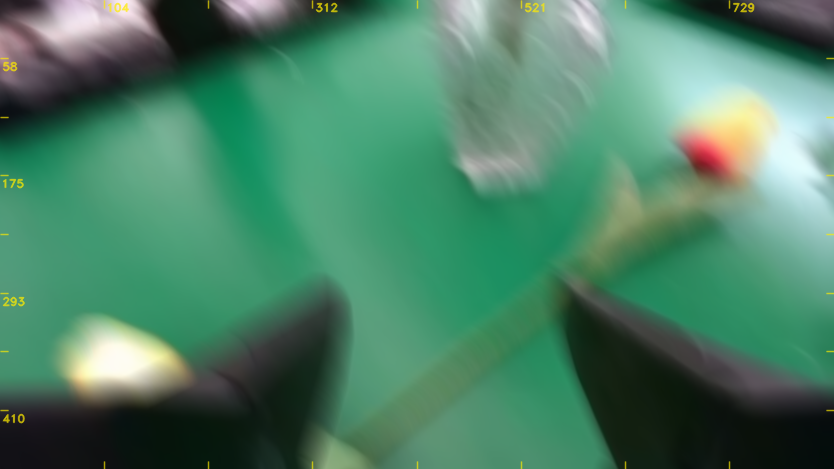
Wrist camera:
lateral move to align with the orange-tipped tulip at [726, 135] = right 5.9 inches
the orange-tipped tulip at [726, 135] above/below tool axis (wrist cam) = up 1.0 inches
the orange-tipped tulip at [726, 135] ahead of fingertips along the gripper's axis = 4.9 inches
